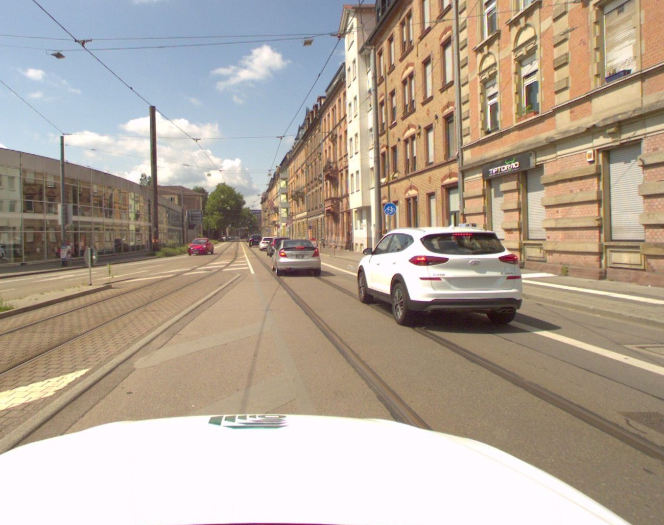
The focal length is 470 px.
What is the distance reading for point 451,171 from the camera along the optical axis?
22.4 m

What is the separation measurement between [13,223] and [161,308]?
24447mm

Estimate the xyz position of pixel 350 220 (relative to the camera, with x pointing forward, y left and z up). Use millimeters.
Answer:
(40872, -1182, 3524)

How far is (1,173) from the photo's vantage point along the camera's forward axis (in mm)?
26248

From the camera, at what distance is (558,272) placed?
15493 millimetres

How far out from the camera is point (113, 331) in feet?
24.6

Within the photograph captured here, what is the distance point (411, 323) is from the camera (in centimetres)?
804

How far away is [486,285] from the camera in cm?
764

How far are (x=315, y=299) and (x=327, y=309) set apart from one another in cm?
164

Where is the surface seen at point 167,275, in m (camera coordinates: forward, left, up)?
(18.68, 6.86, -0.56)

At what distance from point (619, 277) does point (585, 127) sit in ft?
12.8

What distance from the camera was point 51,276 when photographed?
21288 mm

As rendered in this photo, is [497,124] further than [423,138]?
No

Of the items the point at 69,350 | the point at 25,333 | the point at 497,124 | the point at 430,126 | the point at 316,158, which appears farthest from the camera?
the point at 316,158

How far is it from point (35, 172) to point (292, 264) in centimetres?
2228

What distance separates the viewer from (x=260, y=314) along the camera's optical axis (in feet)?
30.5

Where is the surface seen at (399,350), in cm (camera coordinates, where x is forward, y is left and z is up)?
(679, -82, -116)

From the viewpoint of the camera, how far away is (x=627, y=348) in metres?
7.15

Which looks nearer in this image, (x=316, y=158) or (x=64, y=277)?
(x=64, y=277)

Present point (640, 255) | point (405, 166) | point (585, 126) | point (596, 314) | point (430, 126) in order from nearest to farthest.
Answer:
point (596, 314) < point (640, 255) < point (585, 126) < point (430, 126) < point (405, 166)

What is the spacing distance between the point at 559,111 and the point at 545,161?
63.7 inches

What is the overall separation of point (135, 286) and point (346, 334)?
9.93 meters

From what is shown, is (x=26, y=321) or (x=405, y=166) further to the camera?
(x=405, y=166)
